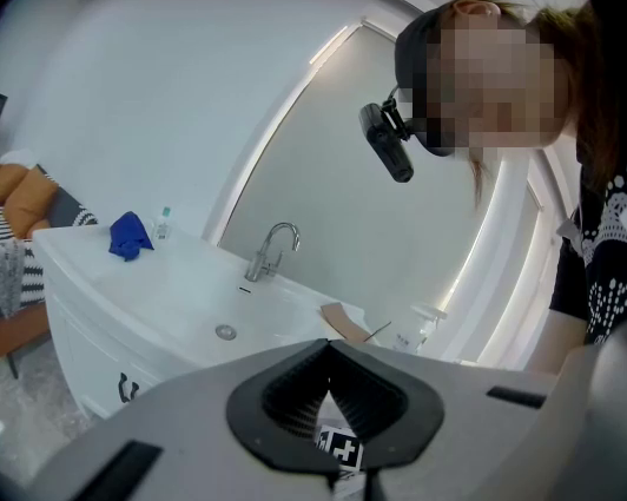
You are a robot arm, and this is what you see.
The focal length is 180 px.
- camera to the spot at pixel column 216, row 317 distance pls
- 39.4cm
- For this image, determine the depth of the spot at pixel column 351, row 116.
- 82.4cm
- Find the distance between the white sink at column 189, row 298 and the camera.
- 40.0cm
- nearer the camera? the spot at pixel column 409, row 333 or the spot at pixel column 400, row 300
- The spot at pixel column 409, row 333
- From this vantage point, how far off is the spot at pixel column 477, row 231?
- 105.2cm
